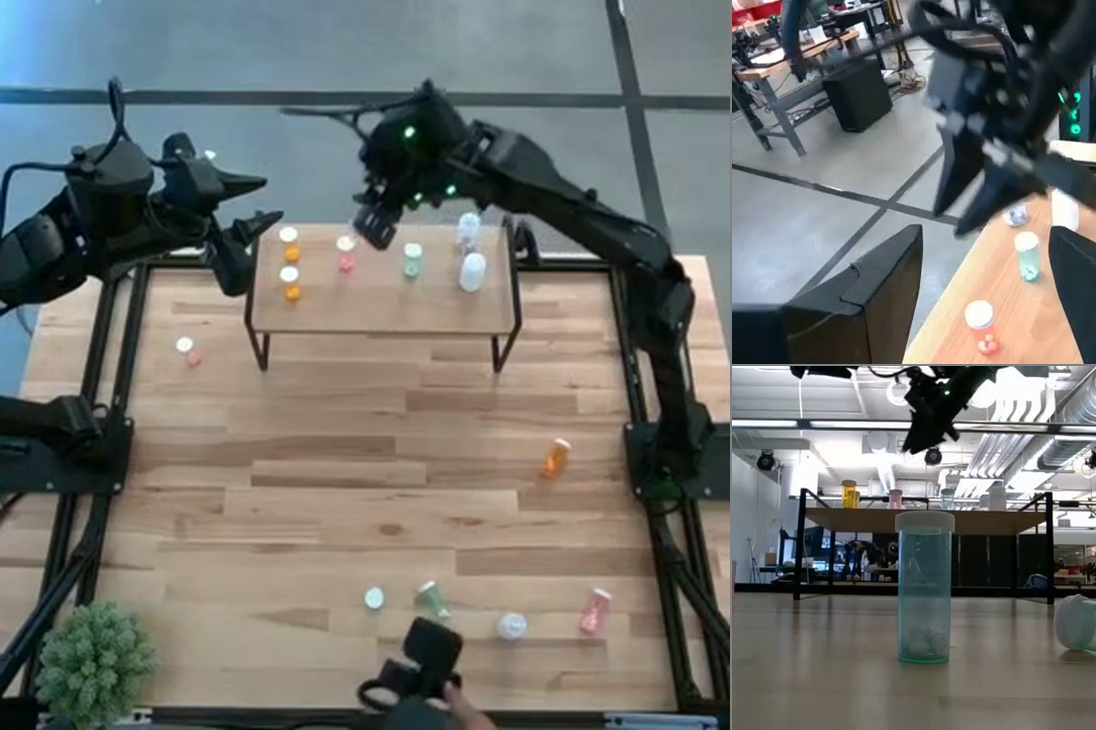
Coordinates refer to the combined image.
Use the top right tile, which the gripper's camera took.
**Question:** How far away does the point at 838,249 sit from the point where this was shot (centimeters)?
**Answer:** The point at 838,249 sits about 207.0 centimeters away.

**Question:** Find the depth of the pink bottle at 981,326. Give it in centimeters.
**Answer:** Estimated at 29.5 centimeters.

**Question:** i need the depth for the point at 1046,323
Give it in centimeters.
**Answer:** Looks like 33.3 centimeters.

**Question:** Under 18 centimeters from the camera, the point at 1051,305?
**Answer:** no

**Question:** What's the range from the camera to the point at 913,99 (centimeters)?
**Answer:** It's roughly 382.2 centimeters from the lens.

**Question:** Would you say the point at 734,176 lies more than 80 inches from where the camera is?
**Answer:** yes

